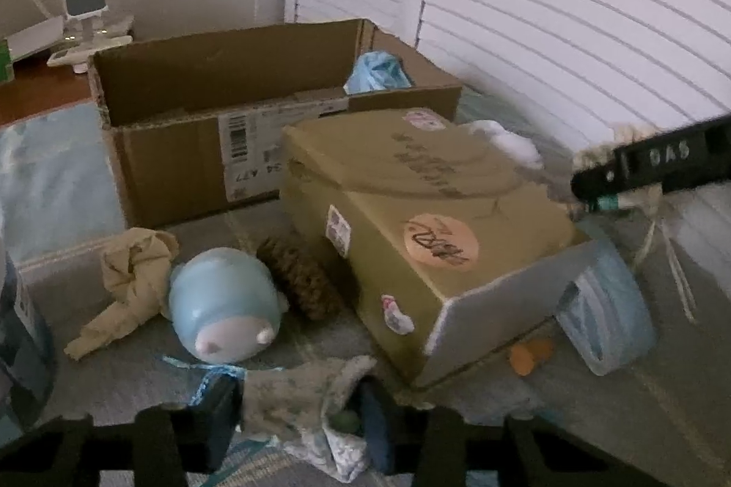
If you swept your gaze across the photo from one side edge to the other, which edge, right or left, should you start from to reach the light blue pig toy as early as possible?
left
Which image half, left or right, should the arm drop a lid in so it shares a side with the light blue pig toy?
left
